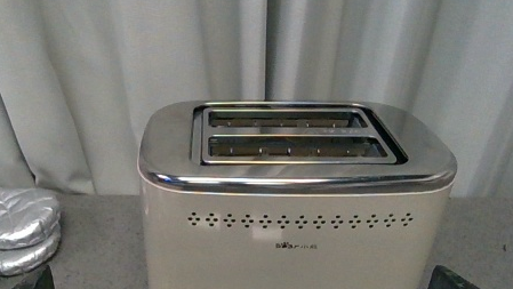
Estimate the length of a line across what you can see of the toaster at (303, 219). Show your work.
True size ≈ 23.3 cm
Opposite edges: (143, 219), (441, 219)
Size in pixels = 441 - 143 = 298 px
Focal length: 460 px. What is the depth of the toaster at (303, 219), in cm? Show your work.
Depth = focal length × true size / size in pixels = 460 × 23.3 / 298 = 36.0 cm
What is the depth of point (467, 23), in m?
0.538
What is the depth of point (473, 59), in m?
0.547
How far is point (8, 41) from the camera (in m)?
0.504
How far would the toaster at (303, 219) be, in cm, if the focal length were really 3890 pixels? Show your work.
Depth = focal length × true size / size in pixels = 3890 × 23.3 / 298 = 304.2 cm
